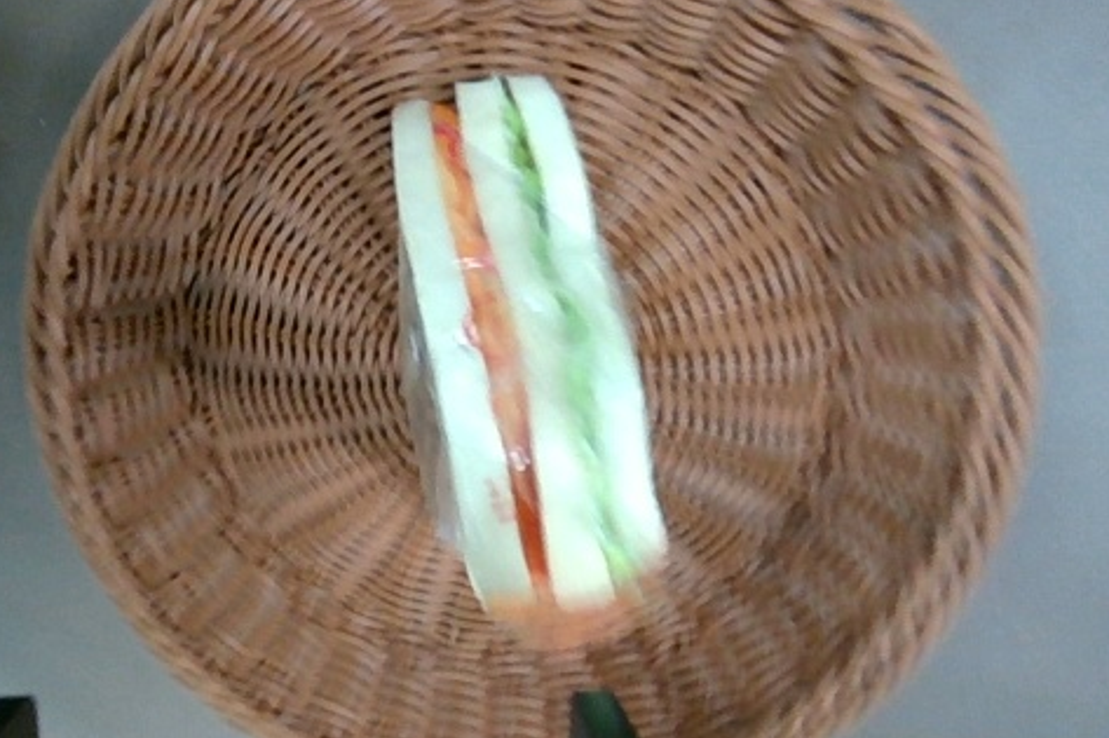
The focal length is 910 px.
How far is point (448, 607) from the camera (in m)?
0.334
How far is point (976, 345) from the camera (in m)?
0.237
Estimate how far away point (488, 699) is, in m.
0.328
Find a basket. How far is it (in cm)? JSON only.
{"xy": [186, 174], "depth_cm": 29.1}
